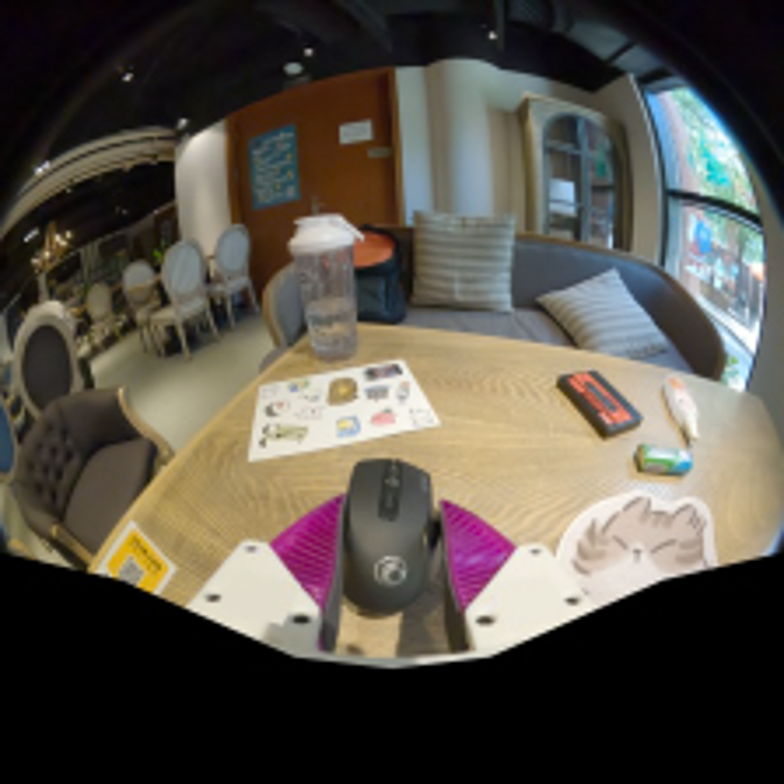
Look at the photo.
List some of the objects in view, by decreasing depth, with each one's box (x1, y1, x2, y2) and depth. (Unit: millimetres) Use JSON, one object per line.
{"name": "striped pillow", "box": [413, 210, 514, 312], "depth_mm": 1173}
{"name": "black backpack", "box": [354, 224, 406, 322], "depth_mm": 1127}
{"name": "striped pillow", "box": [536, 270, 668, 357], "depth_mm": 939}
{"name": "white sticker sheet", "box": [248, 360, 441, 462], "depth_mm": 380}
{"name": "clear plastic water bottle", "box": [287, 214, 364, 360], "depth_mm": 369}
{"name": "black and red box", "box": [556, 371, 644, 438], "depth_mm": 334}

